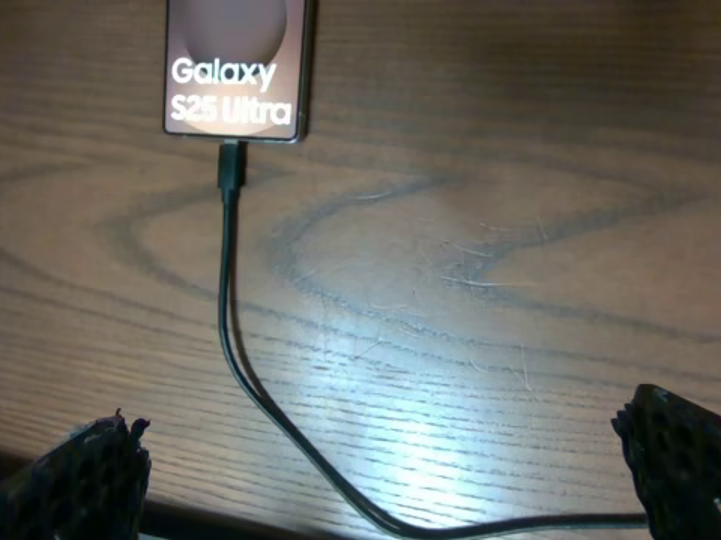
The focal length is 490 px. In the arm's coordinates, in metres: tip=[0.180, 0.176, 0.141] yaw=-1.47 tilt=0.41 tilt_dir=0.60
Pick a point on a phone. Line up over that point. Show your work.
Phone: pixel (239, 44)
Spot straight below the gripper: (428, 316)
Offset right in the image ≈ -0.094 m
Offset up in the image ≈ 0.136 m
Image right, in the arm's axes = (cos(yaw), sin(yaw)) = (cos(-1.47), sin(-1.47)) = (0.101, -0.995)
Image up, in the arm's axes = (-sin(yaw), cos(yaw)) = (0.995, 0.101)
Move = offset right × image right + offset up × image up = -0.094 × (0.101, -0.995) + 0.136 × (0.995, 0.101) = (0.126, 0.107) m
Goal = tip + move = (0.180, 0.176) + (0.126, 0.107) = (0.306, 0.283) m
Distance to move = √(0.126² + 0.107²) = 0.165 m
Lined up before the move (within 0.02 m)? 0.165 ≥ 0.02, so no
